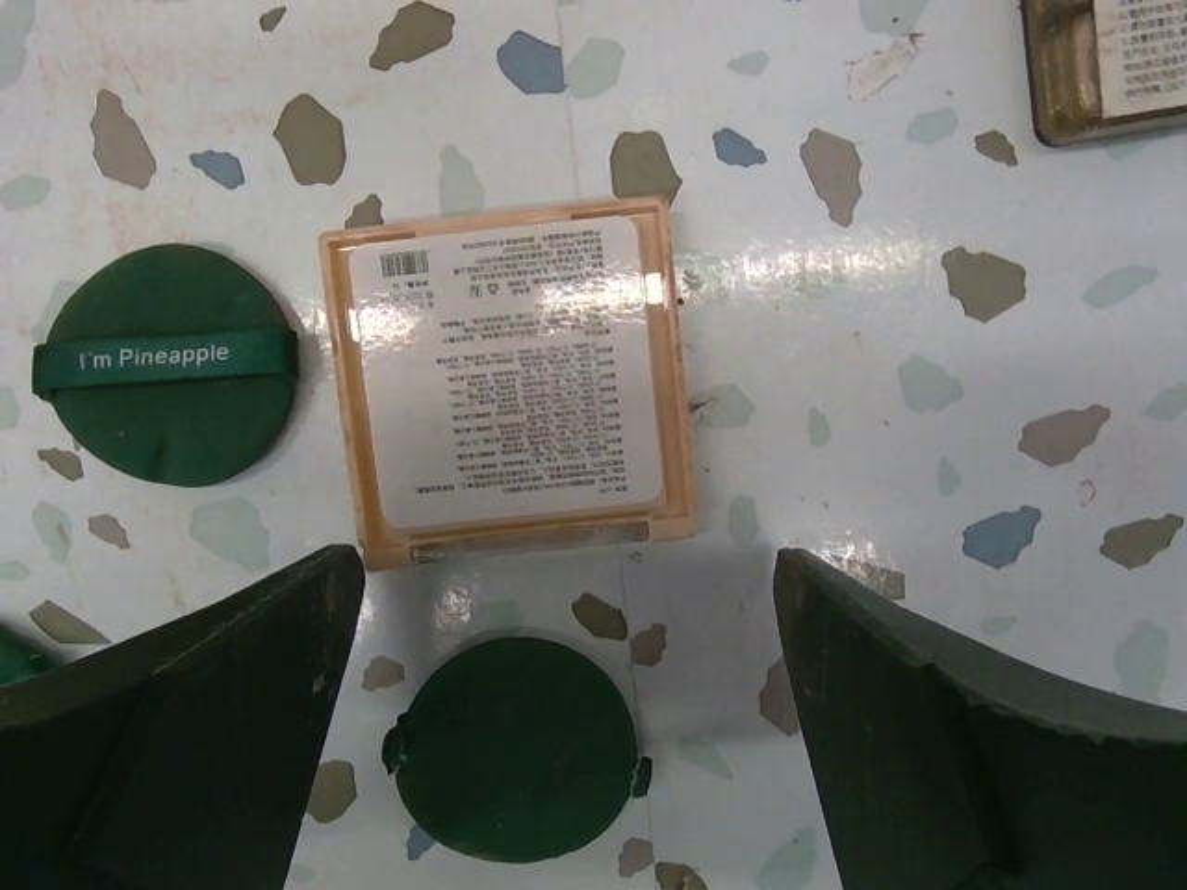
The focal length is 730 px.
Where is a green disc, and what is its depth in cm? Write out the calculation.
Location: (512, 751)
Endpoints: (408, 806), (622, 699)
Size in the image = √((622 - 408)² + (806 - 699)²) = 239 px
Physical size ≈ 5.3 cm
Distance from the camera = focal length × physical size / size in the image = 730 × 5.3 / 239 = 16.2 cm
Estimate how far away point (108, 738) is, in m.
0.07
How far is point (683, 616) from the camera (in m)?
0.16
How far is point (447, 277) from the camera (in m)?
0.14
